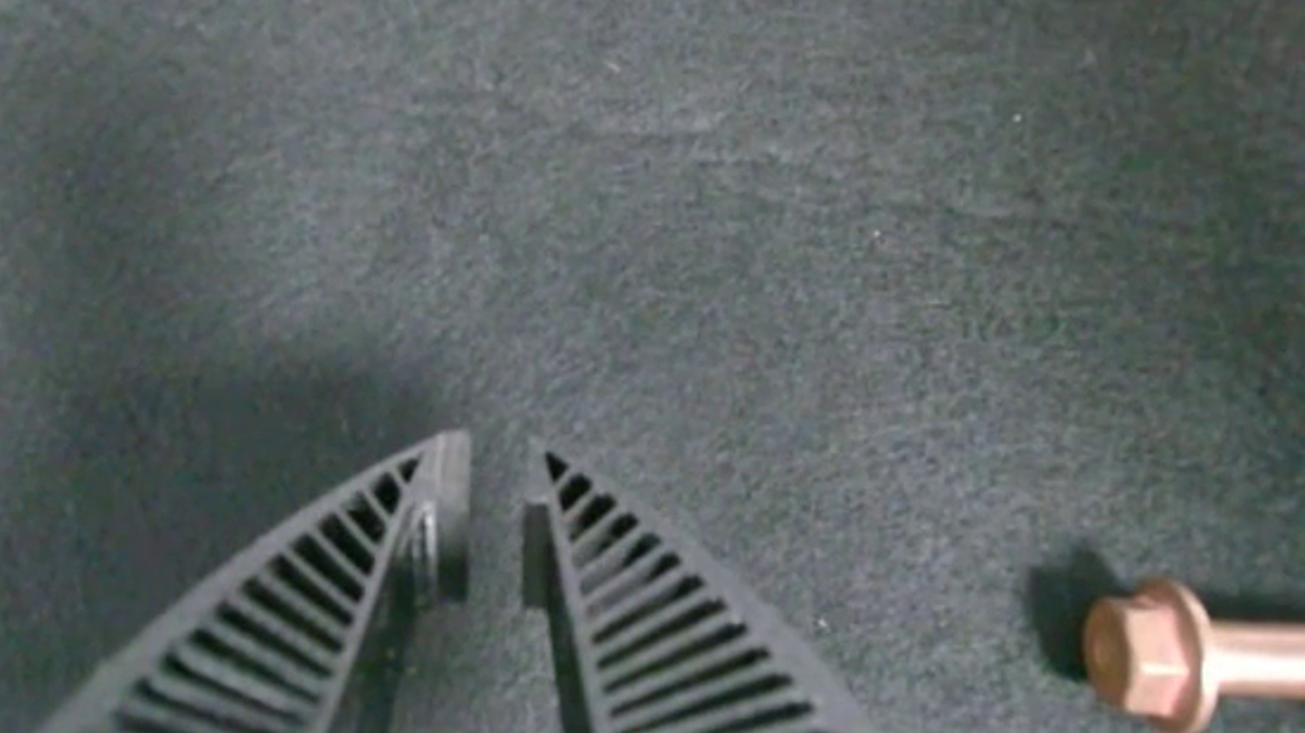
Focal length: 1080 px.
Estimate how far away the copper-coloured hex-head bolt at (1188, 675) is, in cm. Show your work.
True size ~ 1.6 cm
Endpoints: (1171, 731), (1208, 615)
Size in pixels = sqrt((1208 - 1171)**2 + (731 - 615)**2) = 122 px
Distance = focal length * true size / size in pixels = 1080 * 1.6 / 122 = 14.2 cm
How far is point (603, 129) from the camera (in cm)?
18.6
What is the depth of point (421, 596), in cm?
12.1
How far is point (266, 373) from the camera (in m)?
0.174
